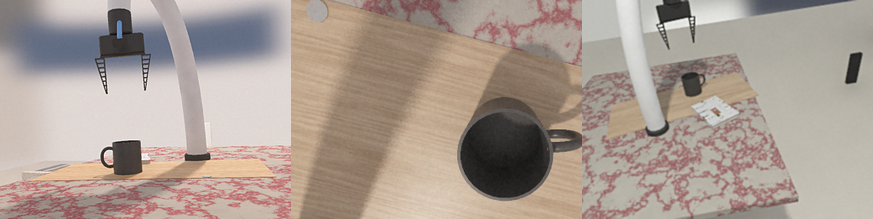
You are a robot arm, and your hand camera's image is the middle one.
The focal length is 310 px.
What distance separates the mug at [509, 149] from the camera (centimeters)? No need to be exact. About 35 centimeters.
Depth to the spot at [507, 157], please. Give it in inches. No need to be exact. It's 14 inches away.
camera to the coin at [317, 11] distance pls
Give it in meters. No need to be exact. Roughly 0.37 meters.
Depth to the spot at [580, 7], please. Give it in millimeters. 316 millimeters.
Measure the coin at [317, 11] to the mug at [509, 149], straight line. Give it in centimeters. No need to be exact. Around 26 centimeters.
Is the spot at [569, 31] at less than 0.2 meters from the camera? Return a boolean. False
